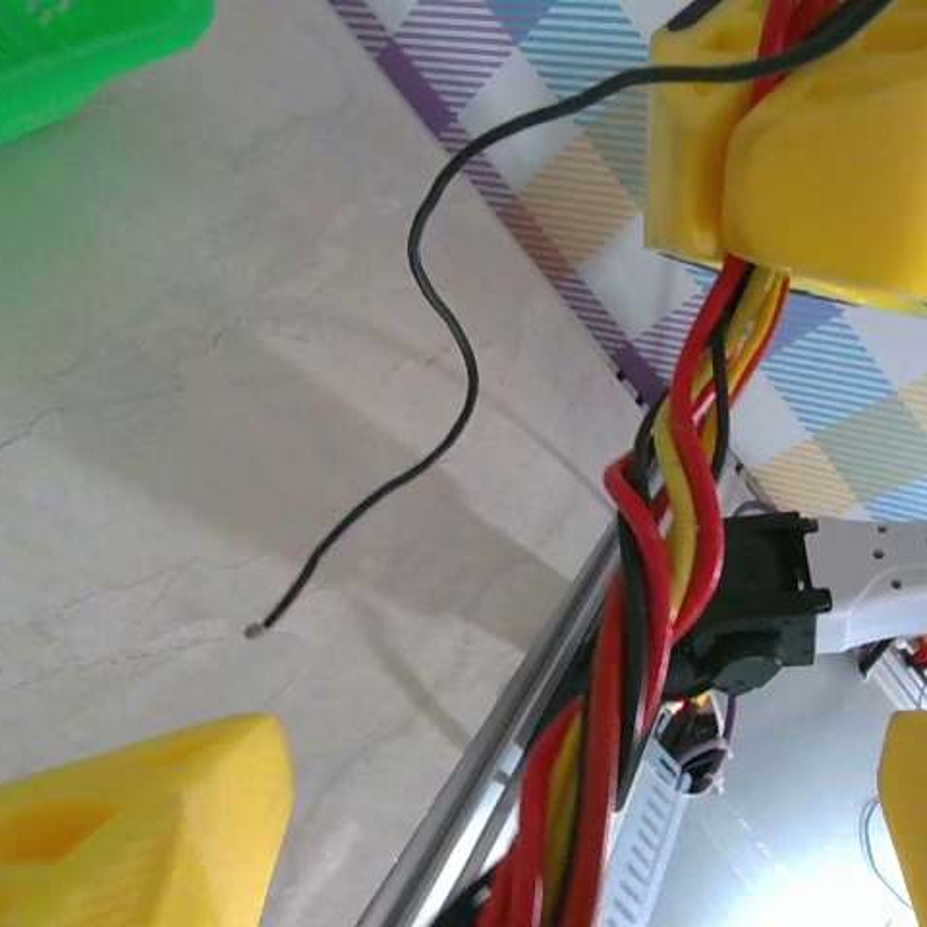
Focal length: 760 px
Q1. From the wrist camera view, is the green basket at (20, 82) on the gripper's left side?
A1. Yes

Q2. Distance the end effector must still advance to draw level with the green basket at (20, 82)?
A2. 0.23 meters

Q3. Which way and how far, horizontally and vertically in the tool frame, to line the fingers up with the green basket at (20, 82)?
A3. 0.20 meters to the left, 0.08 meters up

